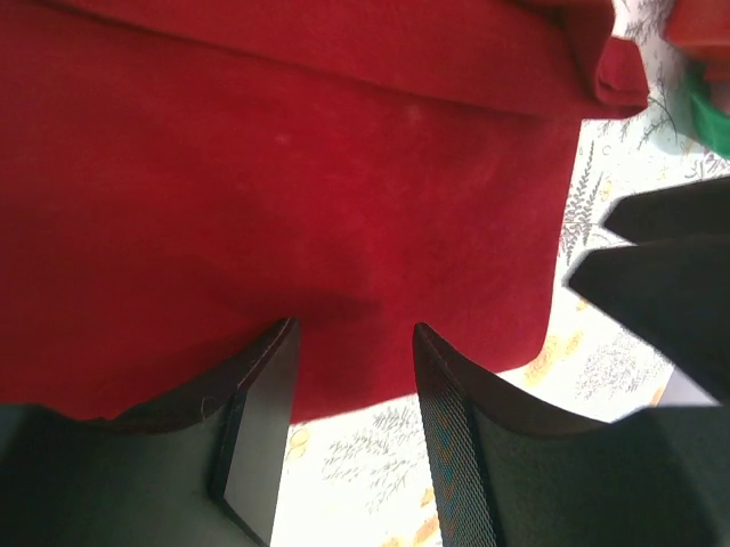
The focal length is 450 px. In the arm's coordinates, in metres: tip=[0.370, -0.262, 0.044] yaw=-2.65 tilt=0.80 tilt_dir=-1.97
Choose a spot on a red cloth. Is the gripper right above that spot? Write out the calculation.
Red cloth: pixel (226, 165)
Where the gripper would land: (334, 320)
Offset right in the image ~ -0.032 m
Offset up in the image ~ 0.057 m
Image right, in the arm's axes = (cos(yaw), sin(yaw)) = (cos(-2.65), sin(-2.65)) = (-0.882, -0.472)
Image up, in the arm's axes = (-sin(yaw), cos(yaw)) = (0.472, -0.882)
Move = offset right * image right + offset up * image up = -0.032 * (-0.882, -0.472) + 0.057 * (0.472, -0.882) = (0.055, -0.035) m
New position = tip + move = (0.370, -0.262) + (0.055, -0.035) = (0.425, -0.297) m
Distance to move = sqrt(0.055**2 + (-0.035)**2) = 0.065 m
Lined up (within 0.02 m)? 0.065 >= 0.02, so no
